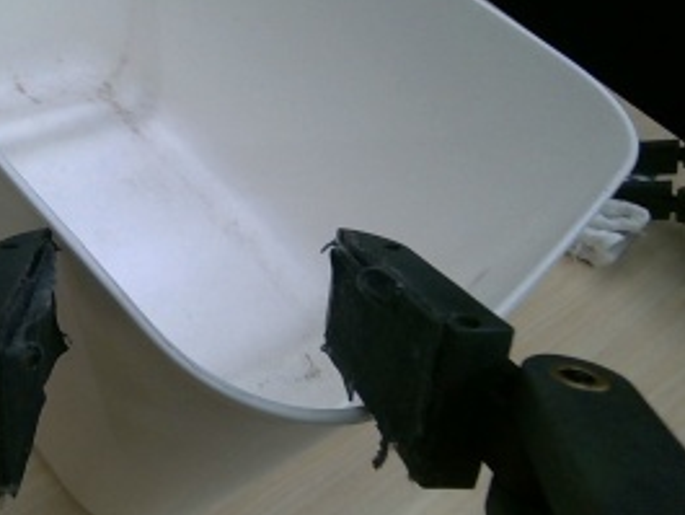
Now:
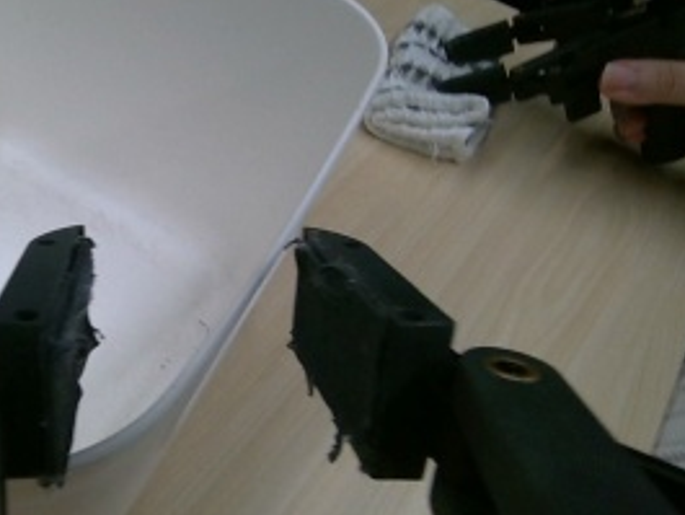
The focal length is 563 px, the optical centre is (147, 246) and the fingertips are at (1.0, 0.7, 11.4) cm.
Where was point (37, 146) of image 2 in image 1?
[192, 138]
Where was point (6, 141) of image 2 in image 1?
[163, 125]
